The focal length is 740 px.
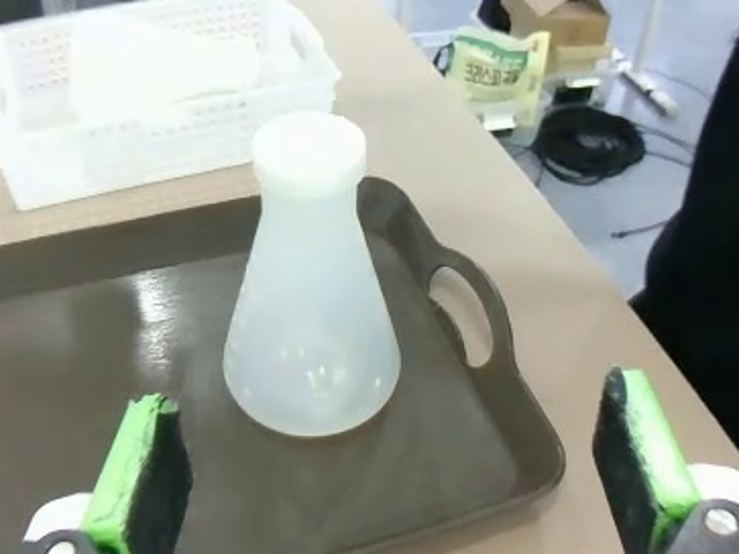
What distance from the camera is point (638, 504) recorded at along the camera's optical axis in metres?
0.106

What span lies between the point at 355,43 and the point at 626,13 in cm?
271.3

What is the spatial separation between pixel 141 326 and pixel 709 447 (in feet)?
1.208

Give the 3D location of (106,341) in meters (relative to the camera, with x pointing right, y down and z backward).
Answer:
(-0.170, 0.043, -0.459)

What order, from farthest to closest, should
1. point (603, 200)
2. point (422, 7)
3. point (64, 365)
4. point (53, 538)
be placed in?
point (422, 7) > point (603, 200) > point (64, 365) > point (53, 538)

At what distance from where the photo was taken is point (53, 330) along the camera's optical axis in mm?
463

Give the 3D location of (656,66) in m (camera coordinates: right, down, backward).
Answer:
(1.106, -0.801, -2.626)

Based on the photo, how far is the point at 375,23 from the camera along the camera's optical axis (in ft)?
2.691

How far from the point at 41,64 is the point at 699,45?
285.0 centimetres

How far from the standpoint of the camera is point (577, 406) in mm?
440

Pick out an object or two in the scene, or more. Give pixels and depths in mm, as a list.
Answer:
- upright flask (312,288): 354 mm

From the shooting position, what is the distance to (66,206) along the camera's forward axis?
55.7cm

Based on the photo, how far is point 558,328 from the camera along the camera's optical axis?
485 millimetres

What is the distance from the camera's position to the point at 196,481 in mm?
392

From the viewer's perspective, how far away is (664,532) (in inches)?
3.82

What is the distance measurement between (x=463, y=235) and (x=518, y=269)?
0.169ft

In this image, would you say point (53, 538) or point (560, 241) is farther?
point (560, 241)

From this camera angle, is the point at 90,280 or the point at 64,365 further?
the point at 90,280
